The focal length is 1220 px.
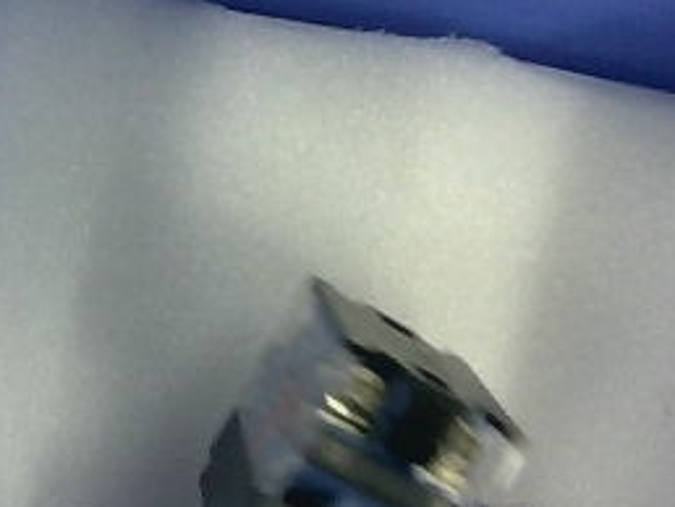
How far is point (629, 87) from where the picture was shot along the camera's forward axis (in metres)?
0.22

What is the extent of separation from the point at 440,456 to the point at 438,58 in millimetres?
75

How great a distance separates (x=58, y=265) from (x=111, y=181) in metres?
0.02

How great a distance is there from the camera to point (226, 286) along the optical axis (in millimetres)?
217

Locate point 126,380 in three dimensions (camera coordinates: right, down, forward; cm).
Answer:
(-3.8, 2.3, 21.8)

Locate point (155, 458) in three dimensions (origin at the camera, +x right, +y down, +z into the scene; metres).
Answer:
(-0.033, 0.037, 0.221)

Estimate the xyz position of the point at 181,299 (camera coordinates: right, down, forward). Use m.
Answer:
(-0.028, 0.008, 0.216)

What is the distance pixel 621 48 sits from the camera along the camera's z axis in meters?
0.21

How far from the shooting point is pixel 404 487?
0.551ft

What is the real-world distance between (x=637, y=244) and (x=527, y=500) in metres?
0.05

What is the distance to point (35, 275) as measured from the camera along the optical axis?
0.696ft

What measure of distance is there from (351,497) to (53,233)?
77 millimetres

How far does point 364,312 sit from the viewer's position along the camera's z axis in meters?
0.19

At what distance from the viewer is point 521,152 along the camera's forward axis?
0.716 ft

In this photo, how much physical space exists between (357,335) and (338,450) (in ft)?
0.05

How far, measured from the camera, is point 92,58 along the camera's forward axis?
0.21 metres

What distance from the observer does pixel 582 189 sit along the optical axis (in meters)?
0.22

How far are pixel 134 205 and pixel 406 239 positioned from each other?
48 millimetres
